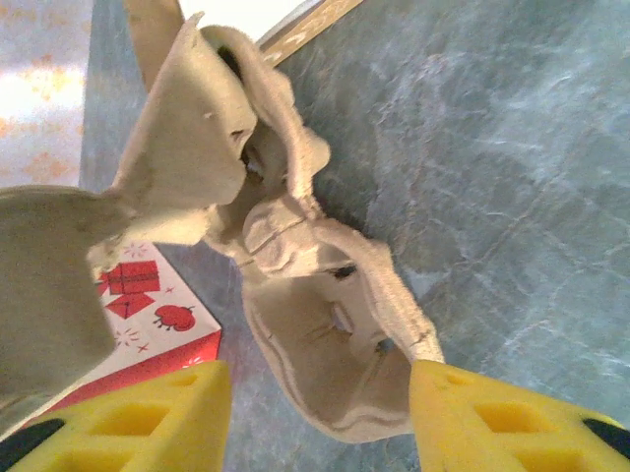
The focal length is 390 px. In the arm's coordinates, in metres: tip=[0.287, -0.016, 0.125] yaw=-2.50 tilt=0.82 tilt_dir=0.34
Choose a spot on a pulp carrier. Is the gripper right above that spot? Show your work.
Pulp carrier: at (325, 334)
Going straight down, the gripper lands at: (500, 271)
Error right in the image ≈ -0.081 m
Error up in the image ≈ -0.052 m
Image right, in the arm's axes = (cos(yaw), sin(yaw)) = (cos(-2.50), sin(-2.50)) = (-0.801, -0.598)
Image up, in the arm's axes = (-sin(yaw), cos(yaw)) = (0.598, -0.801)
Move = error right × image right + error up × image up = -0.081 × (-0.801, -0.598) + (-0.052) × (0.598, -0.801) = (0.034, 0.090) m
Target = tip + move = (0.287, -0.016) + (0.034, 0.090) = (0.321, 0.074) m
Distance to move = √(0.034² + 0.090²) = 0.096 m
Lined up (within 0.02 m)? 0.096 ≥ 0.02, so no
